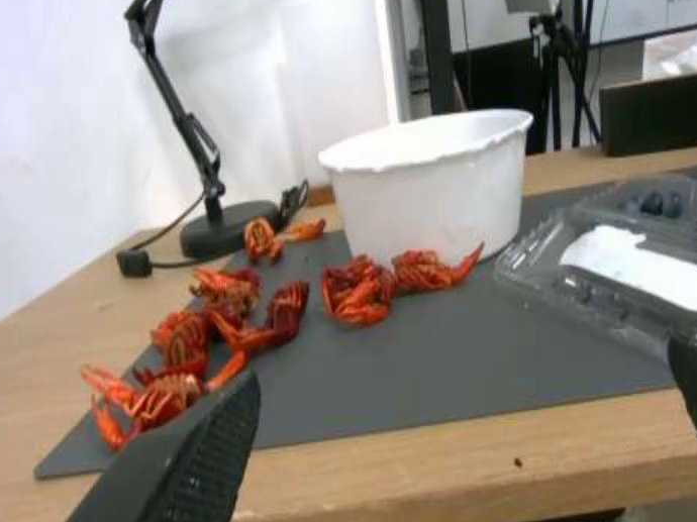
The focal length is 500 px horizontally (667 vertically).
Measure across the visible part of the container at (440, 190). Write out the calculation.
Physical size ≈ 18.1 cm
Opposite edges: (340, 210), (523, 174)
Size in pixels = √((523 - 340)² + (210 - 174)²) = 187 px
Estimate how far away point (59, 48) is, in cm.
79.1
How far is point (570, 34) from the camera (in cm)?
183.8
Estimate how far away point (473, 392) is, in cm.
31.6
